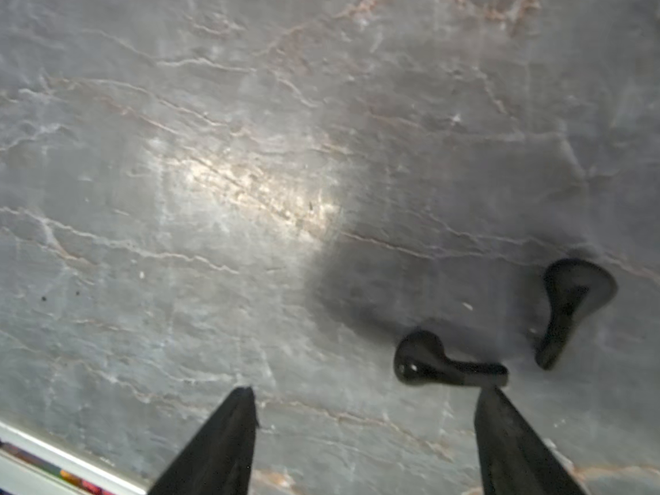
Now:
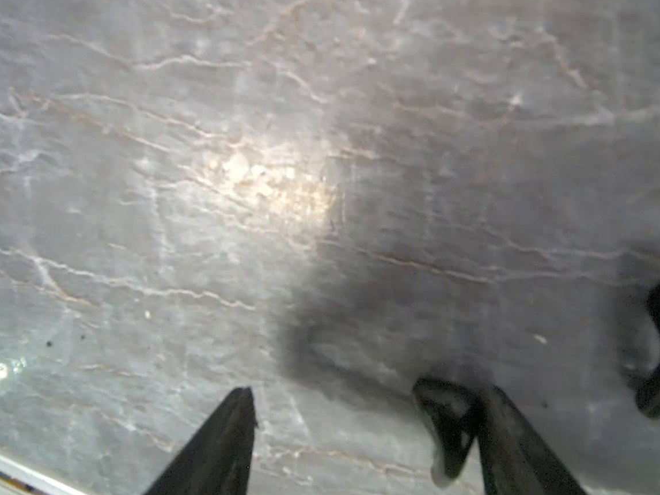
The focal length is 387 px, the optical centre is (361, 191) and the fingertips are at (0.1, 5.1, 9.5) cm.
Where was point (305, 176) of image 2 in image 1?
[291, 164]
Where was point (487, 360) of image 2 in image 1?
[426, 323]
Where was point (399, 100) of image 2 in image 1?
[370, 110]
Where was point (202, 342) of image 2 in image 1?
[189, 301]
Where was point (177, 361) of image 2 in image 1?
[163, 318]
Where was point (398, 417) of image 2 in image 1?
[352, 371]
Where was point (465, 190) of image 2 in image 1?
[416, 184]
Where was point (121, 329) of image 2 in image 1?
[115, 287]
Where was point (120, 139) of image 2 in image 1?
[136, 121]
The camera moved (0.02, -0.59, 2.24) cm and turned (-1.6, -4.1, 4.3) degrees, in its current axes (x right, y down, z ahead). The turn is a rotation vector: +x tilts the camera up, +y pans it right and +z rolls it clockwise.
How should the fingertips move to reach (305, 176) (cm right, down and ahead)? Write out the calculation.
Match in image 1: (291, 164)
Lens distortion: small
Without the rotation = (291, 164) rotated by (1.6, 4.1, -4.3) degrees = (317, 158)
Disparity in y = 158 − 176 = -18 px
Pixels from centre = 158 − 191 = -33 px
Depth = (focal length × move down − pixels from centre × move ahead) ÷ disparity = (387 × (-0.59) − (-33) × 2.24) ÷ (-18) = (-228.33 − (-73.92)) ÷ (-18) = -154.41 ÷ (-18) = 8.6 cm
Right of the camera = (x − centre x) × depth ÷ focal length = (305 − 361) × 8.6 ÷ 387 = -1.2 cm
Down from the camera = (y − centre y) × depth ÷ focal length = (176 − 191) × 8.6 ÷ 387 = -0.3 cm
From the fingertips = (right, down, depth) − fingertips = (-1.2, -0.3, 8.6) − (0.1, 5.1, 9.5) = (-1.3, -5.4, -0.9) cm
Would closing now pinch that exact spot? no
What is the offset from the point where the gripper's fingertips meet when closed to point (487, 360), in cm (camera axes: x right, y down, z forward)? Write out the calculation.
Match in image 1: (426, 323)
Lens distortion: small
Without the rotation = (426, 323) rotated by (1.6, 4.1, -4.3) degrees = (464, 307)
Disparity in y = 307 − 360 = -53 px
Pixels from centre = 307 − 191 = 116 px
Depth = (focal length × move down − pixels from centre × move ahead) ÷ disparity = (387 × (-0.59) − 116 × 2.24) ÷ (-53) = (-228.33 − 259.84) ÷ (-53) = -488.17 ÷ (-53) = 9.2 cm
Right of the camera ≈ 3.0 cm
Down from the camera ≈ 3.7 cm
From the fingertips = (right, down, depth) − fingertips = (3.0, 3.7, 9.2) − (0.1, 5.1, 9.5) = (2.9, -1.4, -0.3) cm
Would closing now pinch that exact spot? maybe
